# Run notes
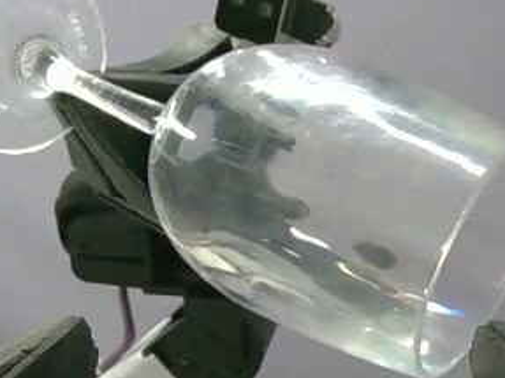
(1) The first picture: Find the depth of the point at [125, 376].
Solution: 0.437 metres
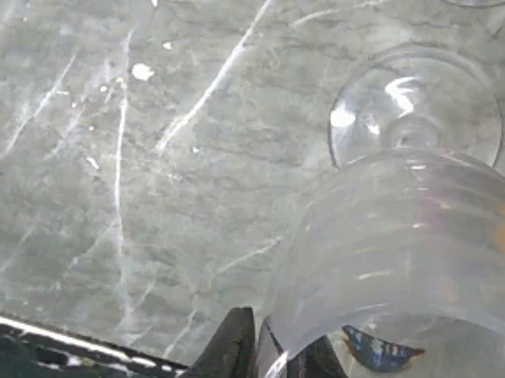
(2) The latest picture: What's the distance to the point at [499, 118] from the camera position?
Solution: 0.271 metres
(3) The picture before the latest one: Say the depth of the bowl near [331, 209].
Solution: 0.147 metres
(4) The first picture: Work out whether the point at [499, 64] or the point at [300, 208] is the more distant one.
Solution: The point at [499, 64]
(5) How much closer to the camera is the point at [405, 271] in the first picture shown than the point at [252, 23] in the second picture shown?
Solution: 0.138 metres
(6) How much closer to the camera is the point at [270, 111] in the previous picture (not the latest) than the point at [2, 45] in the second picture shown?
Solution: 0.134 metres
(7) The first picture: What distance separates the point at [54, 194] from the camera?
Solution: 0.779 metres
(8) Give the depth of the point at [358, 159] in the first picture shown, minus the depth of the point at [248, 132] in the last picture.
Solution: -0.144 metres
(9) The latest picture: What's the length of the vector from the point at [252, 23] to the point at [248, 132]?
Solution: 0.043 metres
